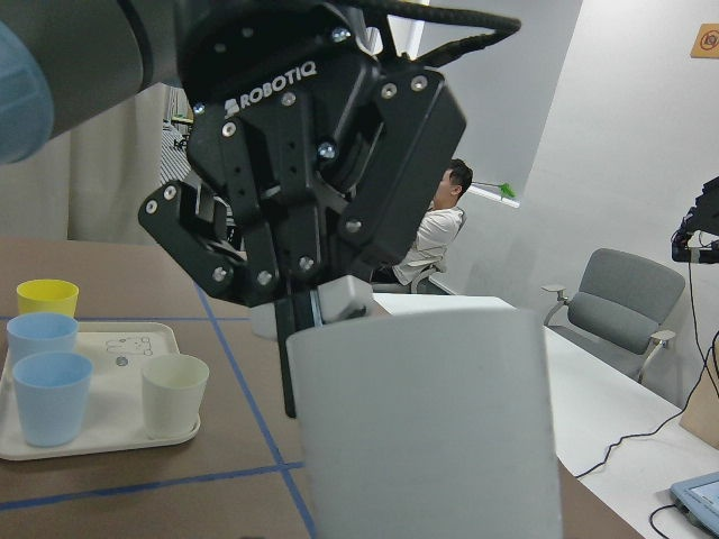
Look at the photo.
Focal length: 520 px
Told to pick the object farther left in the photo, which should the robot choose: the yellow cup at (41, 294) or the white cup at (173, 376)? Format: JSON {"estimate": "the yellow cup"}
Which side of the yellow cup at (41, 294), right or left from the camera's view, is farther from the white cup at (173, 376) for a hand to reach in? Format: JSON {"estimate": "left"}
